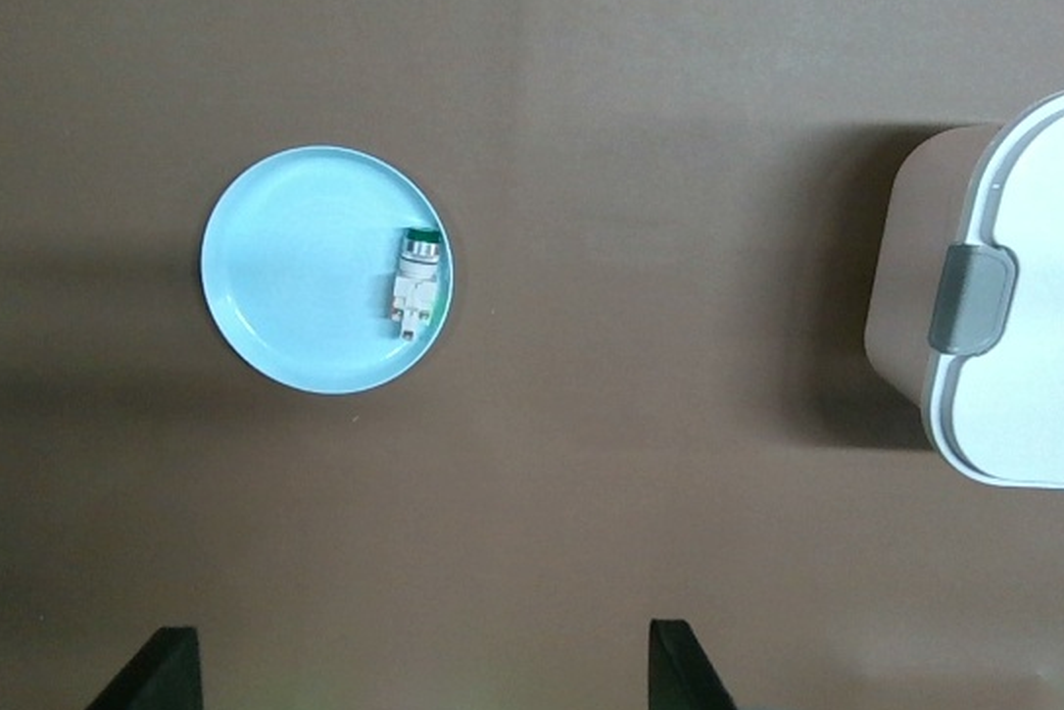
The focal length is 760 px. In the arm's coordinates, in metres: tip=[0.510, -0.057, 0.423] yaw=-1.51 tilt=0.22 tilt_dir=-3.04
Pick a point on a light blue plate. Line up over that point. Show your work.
Light blue plate: at (302, 236)
Where the gripper would land: (456, 269)
Error right in the image ≈ -0.114 m
Error up in the image ≈ 0.025 m
Image right, in the arm's axes = (cos(yaw), sin(yaw)) = (cos(-1.51), sin(-1.51)) = (0.061, -0.998)
Image up, in the arm's axes = (-sin(yaw), cos(yaw)) = (0.998, 0.061)
Move = error right * image right + error up * image up = -0.114 * (0.061, -0.998) + 0.025 * (0.998, 0.061) = (0.018, 0.115) m
New position = tip + move = (0.510, -0.057) + (0.018, 0.115) = (0.528, 0.058) m
Length of the move = sqrt(0.018^2 + 0.115^2) = 0.116 m
Lined up already (within 0.02 m)? 0.116 >= 0.02, so no
